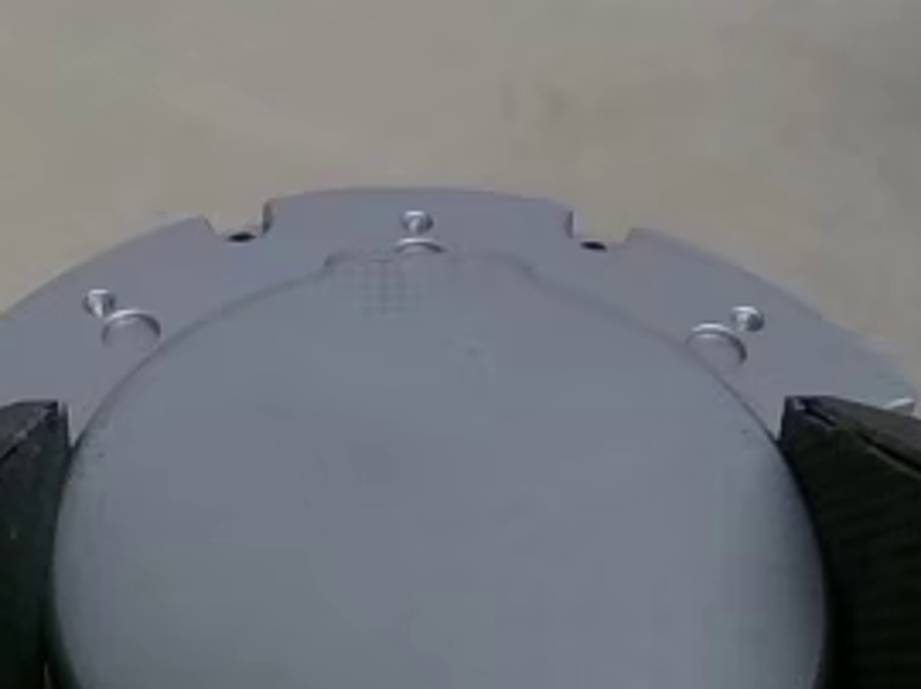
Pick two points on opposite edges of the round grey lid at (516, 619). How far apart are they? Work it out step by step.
Real size: about 4.8 cm
Edge pixels: (57, 579), (825, 647)
Apparent size = sqrt((825 - 57)^2 + (647 - 579)^2) = 771 px
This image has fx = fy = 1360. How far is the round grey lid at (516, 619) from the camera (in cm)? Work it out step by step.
Depth = focal length * real size / apparent size = 1360 * 4.8 / 771 = 8.5 cm
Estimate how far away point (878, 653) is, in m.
0.082
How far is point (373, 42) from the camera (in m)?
0.182
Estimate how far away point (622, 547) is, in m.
0.087
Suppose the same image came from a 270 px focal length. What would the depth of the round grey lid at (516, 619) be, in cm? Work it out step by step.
Depth = focal length * real size / apparent size = 270 * 4.8 / 771 = 1.7 cm
